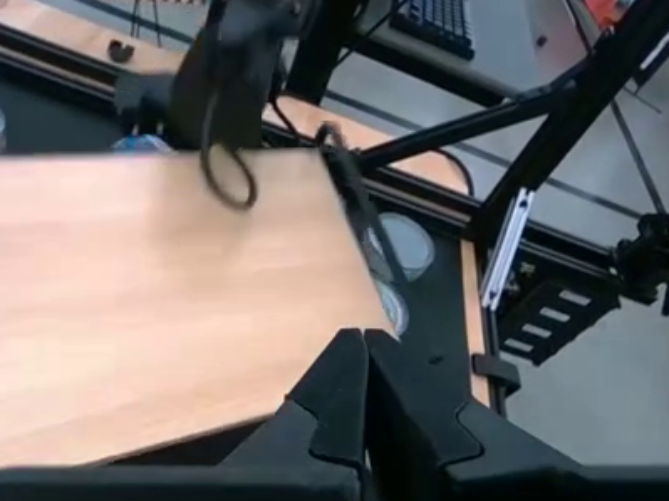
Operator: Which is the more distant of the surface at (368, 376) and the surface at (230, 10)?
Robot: the surface at (230, 10)
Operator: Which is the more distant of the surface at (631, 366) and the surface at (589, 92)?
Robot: the surface at (631, 366)
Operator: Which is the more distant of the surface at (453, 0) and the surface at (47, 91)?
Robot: the surface at (453, 0)
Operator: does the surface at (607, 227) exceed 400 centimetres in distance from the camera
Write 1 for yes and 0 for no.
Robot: 0
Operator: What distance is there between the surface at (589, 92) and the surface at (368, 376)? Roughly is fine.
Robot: 60 centimetres
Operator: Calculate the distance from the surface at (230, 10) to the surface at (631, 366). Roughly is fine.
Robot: 202 centimetres
